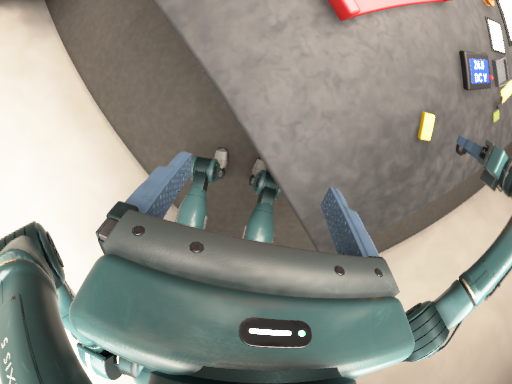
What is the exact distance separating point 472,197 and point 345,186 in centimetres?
245.4

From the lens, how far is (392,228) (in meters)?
1.55

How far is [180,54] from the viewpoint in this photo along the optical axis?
88.9cm

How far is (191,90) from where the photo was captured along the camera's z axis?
1013mm

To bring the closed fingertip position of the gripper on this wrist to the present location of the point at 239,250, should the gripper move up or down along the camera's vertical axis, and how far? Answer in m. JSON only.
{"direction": "down", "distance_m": 0.028}

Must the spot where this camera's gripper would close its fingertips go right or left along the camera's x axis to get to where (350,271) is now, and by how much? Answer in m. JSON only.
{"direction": "right", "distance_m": 0.032}

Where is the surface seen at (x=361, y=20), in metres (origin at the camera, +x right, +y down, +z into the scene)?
(0.224, -0.364, 0.260)

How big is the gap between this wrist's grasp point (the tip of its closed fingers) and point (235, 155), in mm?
1115

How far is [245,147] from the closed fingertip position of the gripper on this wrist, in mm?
1089

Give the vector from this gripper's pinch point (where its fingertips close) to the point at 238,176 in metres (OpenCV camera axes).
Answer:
(-0.122, -0.096, 1.166)

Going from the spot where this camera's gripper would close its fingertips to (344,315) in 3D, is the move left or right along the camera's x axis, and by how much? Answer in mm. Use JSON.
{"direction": "right", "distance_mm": 23}

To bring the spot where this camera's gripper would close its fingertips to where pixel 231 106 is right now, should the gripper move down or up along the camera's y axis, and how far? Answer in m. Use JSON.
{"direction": "up", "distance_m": 0.173}

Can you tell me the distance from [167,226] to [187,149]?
1.27 m

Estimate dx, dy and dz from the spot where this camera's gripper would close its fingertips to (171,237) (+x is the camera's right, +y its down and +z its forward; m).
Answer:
(-0.031, 0.024, -0.094)

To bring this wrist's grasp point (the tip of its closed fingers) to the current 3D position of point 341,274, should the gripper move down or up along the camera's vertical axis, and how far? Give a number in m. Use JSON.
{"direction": "down", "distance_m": 0.038}

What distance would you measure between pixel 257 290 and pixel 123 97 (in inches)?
58.00

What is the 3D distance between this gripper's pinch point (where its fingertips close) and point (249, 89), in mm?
296

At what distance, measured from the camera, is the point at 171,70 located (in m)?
0.94

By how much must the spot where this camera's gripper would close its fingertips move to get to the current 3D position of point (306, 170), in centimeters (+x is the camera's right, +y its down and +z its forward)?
(11.9, -4.3, 31.1)

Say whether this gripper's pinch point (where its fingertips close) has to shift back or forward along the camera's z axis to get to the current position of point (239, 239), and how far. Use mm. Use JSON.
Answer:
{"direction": "back", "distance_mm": 87}
